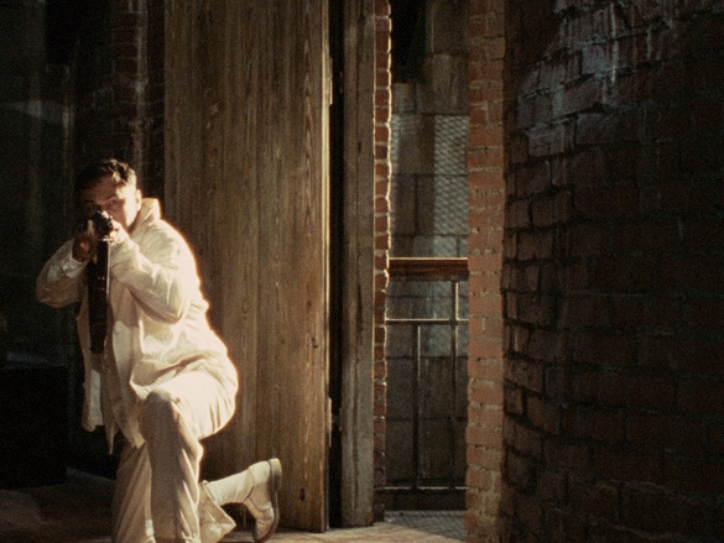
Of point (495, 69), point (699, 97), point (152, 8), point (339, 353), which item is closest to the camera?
point (699, 97)

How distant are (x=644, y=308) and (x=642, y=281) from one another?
0.06 meters

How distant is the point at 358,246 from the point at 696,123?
9.55 ft

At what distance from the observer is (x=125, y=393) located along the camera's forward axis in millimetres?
4439

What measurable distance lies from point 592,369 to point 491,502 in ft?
6.67

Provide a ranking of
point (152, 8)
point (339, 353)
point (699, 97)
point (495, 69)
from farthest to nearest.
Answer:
point (152, 8)
point (339, 353)
point (495, 69)
point (699, 97)

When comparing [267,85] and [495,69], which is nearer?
[495,69]

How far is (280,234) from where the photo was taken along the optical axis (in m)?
5.23

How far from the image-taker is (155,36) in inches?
243

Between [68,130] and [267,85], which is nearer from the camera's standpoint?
[267,85]

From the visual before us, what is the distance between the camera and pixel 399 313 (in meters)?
6.24

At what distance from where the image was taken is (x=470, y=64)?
4.56m

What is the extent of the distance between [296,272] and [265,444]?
2.73 feet

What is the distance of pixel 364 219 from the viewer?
5.24m

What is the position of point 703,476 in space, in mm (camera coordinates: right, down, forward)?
(676, 413, 2388)

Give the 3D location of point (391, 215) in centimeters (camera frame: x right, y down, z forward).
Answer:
(15, -31, 643)

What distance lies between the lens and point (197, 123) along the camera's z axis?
5568mm

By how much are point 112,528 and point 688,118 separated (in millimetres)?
3415

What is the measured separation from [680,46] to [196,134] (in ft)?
11.4

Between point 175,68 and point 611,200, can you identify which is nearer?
point 611,200

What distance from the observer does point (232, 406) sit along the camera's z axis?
14.9 ft

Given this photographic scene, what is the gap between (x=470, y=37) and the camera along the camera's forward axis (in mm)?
4534

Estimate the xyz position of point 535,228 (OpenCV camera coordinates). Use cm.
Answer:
(42, -11, 285)
